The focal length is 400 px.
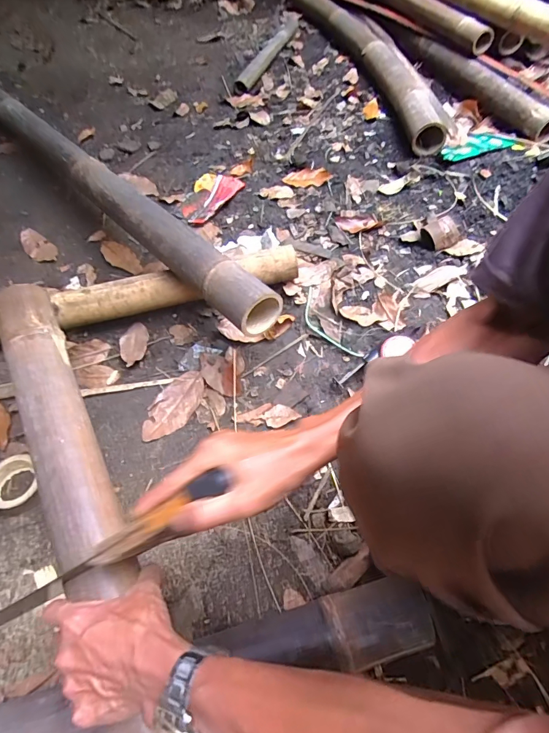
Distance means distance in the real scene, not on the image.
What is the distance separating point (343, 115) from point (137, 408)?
37.91 inches

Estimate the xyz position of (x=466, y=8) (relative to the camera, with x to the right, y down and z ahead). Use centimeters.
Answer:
(50.8, -94.5, 101.1)

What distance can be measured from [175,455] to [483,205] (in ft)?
2.61

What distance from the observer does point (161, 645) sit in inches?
11.64

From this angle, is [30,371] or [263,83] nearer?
[30,371]

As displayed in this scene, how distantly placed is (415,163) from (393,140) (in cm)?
12.4

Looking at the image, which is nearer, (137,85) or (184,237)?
(184,237)

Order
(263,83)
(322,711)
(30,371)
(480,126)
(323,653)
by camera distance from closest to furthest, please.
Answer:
1. (322,711)
2. (323,653)
3. (30,371)
4. (480,126)
5. (263,83)

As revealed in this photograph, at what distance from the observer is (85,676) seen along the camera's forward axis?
31.5 centimetres

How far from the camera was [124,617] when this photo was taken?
0.33 m

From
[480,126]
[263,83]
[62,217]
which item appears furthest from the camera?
[263,83]

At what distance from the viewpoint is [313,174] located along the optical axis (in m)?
0.93

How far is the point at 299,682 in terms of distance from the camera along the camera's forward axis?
0.785 feet

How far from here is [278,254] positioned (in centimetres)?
69.4

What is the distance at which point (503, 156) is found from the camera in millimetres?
899

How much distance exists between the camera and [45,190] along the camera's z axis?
0.96m

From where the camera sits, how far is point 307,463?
0.33 m

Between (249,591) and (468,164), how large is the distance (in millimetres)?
966

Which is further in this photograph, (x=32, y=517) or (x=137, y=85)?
(x=137, y=85)

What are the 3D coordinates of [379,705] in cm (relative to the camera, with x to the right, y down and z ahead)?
(5.4, 17.4, 21.3)

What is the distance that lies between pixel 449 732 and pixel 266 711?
3.82 inches

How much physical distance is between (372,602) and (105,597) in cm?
25.6

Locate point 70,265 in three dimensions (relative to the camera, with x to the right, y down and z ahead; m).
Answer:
(-0.412, -0.205, 0.807)
